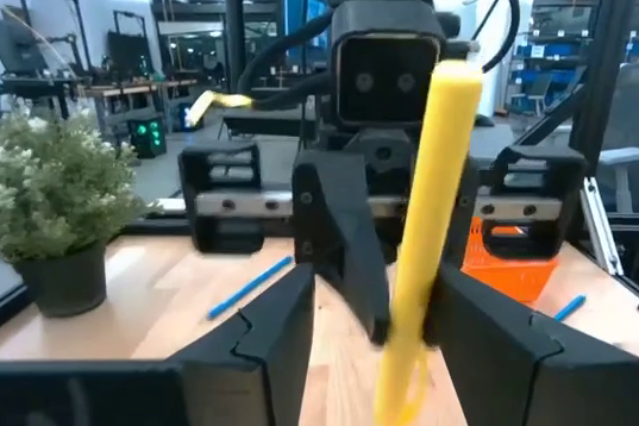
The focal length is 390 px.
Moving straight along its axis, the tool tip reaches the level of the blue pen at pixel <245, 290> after 310 mm.
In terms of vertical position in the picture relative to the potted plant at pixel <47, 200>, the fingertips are further down.
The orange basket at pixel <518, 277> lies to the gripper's right.
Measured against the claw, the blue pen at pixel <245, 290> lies left.
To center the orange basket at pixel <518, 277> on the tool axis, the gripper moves 187 mm to the right and 155 mm down.
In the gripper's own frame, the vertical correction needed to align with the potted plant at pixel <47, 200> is 47 mm down.
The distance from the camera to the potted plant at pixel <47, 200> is 338 mm.
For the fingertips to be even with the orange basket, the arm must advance 280 mm.
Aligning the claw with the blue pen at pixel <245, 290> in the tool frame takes 125 mm to the left and 190 mm down.
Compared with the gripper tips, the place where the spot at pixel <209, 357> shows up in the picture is lower.
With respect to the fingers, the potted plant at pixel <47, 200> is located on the left.
